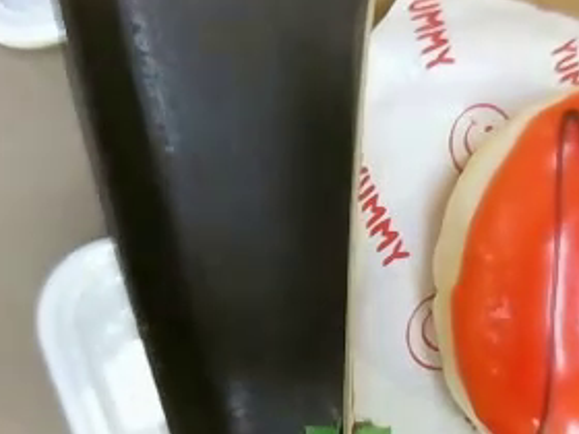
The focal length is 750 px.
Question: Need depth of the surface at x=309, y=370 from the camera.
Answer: 22.7 cm

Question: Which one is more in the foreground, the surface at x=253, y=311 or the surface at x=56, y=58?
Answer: the surface at x=253, y=311

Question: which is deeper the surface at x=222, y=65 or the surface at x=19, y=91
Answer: the surface at x=19, y=91

